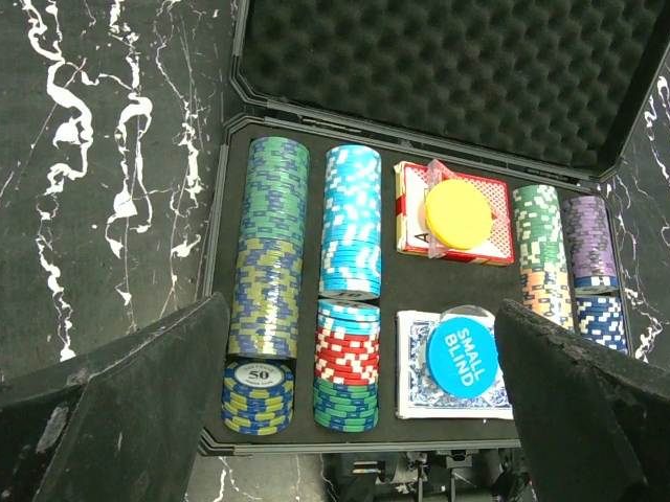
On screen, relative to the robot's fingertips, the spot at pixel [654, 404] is lower.
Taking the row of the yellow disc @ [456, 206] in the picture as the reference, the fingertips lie below it.
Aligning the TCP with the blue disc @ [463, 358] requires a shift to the right.
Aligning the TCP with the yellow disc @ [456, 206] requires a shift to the right.
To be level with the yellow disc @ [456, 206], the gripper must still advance 0.139 meters.
